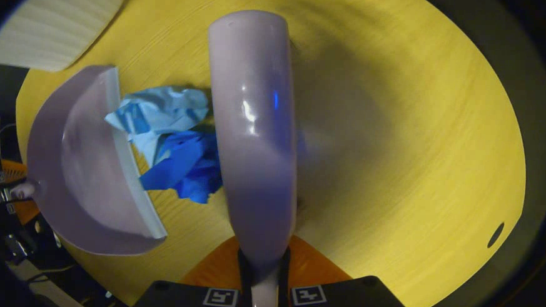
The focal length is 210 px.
So how far is the point at (204, 265) from the broom @ (252, 132)? Roughly is fine. Say it as you would aloud. If something is missing from the image, reply "null". Seventy-nine millimetres
